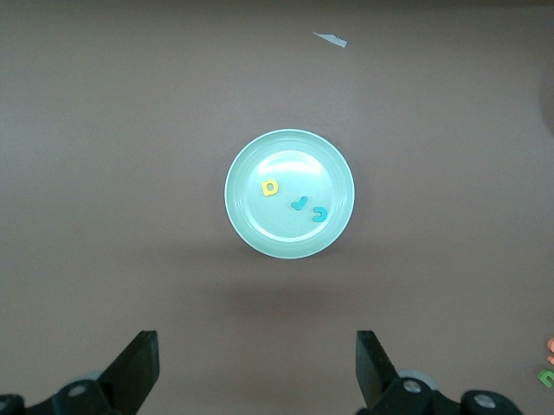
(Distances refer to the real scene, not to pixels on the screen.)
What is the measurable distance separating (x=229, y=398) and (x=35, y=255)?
15.76 inches

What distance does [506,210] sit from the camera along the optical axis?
0.536m

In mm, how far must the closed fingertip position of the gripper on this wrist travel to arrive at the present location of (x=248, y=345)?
424

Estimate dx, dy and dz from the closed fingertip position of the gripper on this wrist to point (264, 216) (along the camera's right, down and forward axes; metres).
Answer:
(-0.014, -0.054, 0.367)

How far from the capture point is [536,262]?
1.777ft

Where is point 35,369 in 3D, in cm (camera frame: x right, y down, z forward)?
(-41.0, 26.7, 56.0)

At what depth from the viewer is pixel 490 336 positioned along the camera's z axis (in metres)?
0.552

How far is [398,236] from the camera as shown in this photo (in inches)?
21.26

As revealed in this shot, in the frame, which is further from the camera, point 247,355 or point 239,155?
point 247,355

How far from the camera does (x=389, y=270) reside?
0.544 metres

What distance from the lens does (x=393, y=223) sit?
539 millimetres

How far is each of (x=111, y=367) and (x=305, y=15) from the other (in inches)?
21.48

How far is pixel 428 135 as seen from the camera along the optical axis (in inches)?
20.79

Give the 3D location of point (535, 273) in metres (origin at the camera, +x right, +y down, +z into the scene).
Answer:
(0.418, 0.102, 0.543)

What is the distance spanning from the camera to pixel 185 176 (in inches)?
21.07

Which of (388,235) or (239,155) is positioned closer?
(239,155)

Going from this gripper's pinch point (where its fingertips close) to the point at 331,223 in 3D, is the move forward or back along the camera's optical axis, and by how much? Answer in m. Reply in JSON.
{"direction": "forward", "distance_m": 0.361}

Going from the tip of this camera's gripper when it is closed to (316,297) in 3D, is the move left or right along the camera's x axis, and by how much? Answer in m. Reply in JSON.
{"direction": "right", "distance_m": 0.070}

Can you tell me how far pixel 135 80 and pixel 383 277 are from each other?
0.505m

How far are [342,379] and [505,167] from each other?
0.436 m

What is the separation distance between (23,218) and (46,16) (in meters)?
0.320

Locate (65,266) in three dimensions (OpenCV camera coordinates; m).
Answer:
(-0.352, 0.091, 0.547)

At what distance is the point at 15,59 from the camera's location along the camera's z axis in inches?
20.61

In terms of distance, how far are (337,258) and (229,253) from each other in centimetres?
17.4
